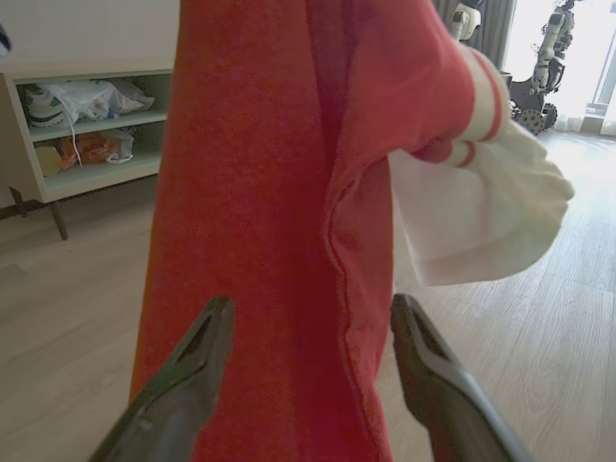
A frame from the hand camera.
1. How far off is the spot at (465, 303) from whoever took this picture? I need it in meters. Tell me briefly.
Seen from the camera, the spot at (465, 303) lies at a depth of 1.03m.
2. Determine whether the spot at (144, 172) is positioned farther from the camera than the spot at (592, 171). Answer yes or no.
no
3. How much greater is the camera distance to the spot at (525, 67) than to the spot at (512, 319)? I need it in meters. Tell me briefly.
The spot at (525, 67) sits deeper in the scene than the spot at (512, 319), by 2.07m.
